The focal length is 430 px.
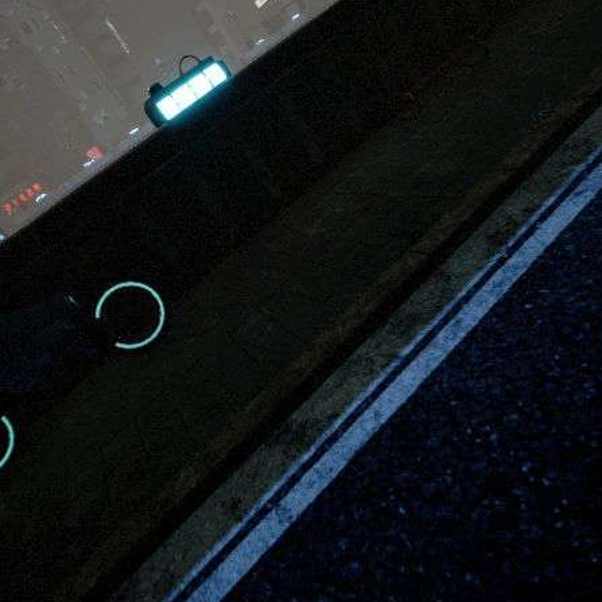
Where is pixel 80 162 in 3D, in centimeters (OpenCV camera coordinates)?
(-2691, -1689, 4907)

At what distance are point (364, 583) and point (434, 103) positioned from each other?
6617 millimetres

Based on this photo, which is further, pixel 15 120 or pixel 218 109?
pixel 15 120

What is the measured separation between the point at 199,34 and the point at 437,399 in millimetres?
62380

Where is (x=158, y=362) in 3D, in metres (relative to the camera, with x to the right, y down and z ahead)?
(-1.69, 0.71, 5.05)

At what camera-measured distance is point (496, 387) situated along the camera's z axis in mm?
2612

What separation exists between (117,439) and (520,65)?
23.0ft

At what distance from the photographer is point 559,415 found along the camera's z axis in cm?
233

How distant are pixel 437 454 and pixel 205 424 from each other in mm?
1994

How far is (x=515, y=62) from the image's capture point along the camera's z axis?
6204mm

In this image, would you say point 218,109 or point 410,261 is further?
point 218,109

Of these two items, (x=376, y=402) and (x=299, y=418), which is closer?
(x=376, y=402)

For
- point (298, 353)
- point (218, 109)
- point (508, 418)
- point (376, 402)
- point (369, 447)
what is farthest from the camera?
point (218, 109)

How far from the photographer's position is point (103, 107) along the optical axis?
50.2 metres

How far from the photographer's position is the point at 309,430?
10.2 ft

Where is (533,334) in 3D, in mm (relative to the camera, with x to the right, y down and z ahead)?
(1387, 186, 2738)

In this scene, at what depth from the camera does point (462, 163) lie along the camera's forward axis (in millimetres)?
4775

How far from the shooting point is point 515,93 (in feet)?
17.8

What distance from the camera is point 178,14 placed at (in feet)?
165

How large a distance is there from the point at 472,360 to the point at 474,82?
5399 mm

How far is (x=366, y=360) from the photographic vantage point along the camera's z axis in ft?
10.9

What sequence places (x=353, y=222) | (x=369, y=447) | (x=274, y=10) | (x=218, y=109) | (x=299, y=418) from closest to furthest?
(x=369, y=447)
(x=299, y=418)
(x=353, y=222)
(x=218, y=109)
(x=274, y=10)

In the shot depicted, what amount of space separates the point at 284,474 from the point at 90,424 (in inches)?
115
